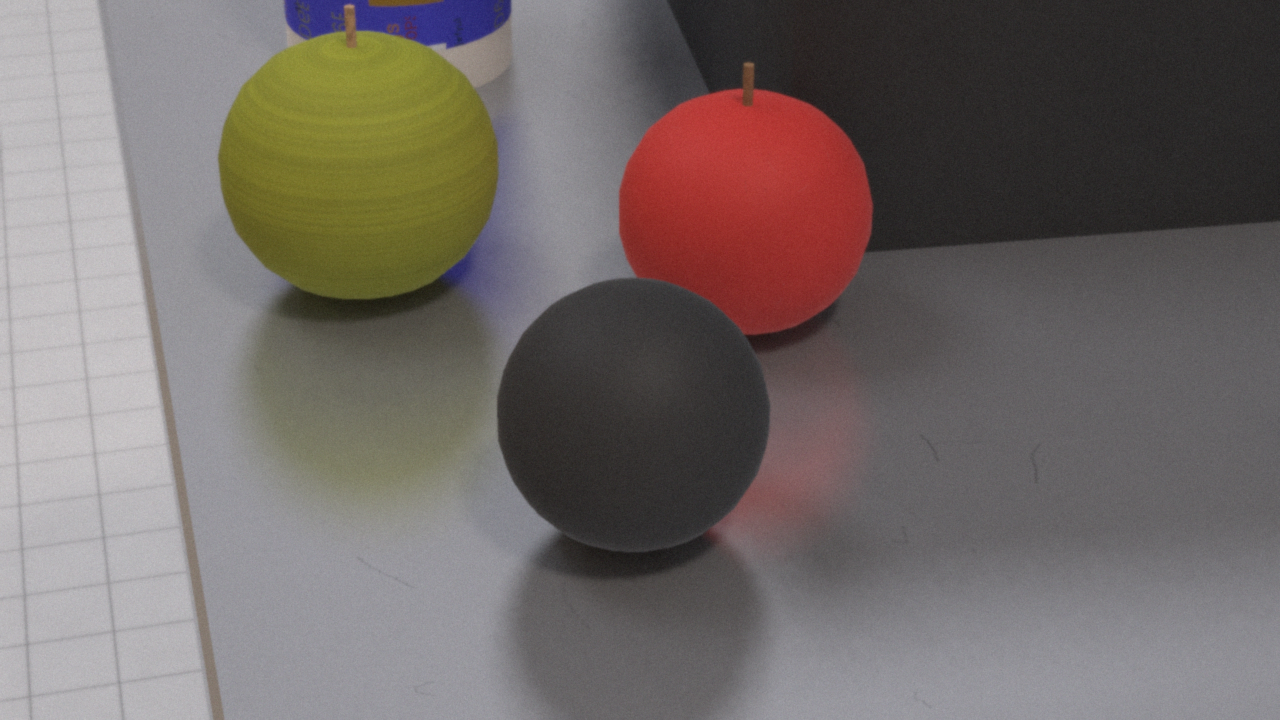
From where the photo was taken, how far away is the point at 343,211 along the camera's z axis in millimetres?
541

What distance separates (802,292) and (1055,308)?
2.96 inches

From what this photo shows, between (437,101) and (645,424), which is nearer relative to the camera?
(645,424)

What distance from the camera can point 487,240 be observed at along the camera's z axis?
606mm

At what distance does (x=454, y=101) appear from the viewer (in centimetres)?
55.4

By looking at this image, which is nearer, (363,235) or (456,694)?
(456,694)

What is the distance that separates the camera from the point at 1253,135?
0.602 metres

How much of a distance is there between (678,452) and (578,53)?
28.7 centimetres

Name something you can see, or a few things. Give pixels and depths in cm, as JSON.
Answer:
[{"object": "ball", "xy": [633, 415], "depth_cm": 44.9}]

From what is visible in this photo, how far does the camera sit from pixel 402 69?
0.550 metres

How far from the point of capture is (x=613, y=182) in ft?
2.088

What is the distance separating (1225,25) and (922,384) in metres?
0.129

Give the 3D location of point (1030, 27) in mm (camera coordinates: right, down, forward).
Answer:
(98, -83, 576)

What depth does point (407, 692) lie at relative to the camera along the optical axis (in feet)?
1.457

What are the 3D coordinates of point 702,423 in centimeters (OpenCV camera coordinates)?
(1.2, 1.2, 45.3)

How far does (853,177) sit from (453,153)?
95 millimetres

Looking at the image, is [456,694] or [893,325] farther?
[893,325]

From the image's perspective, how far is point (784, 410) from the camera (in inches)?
21.00
